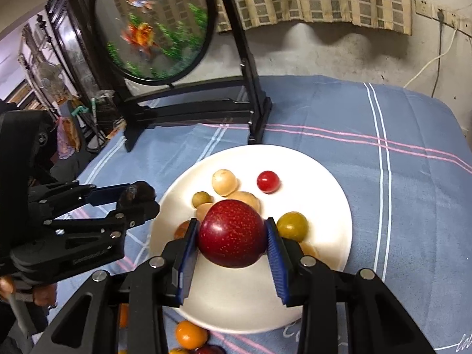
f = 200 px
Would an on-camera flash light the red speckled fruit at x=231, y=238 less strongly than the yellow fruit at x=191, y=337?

no

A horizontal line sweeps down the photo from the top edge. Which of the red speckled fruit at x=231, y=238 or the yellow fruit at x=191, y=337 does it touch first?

the red speckled fruit

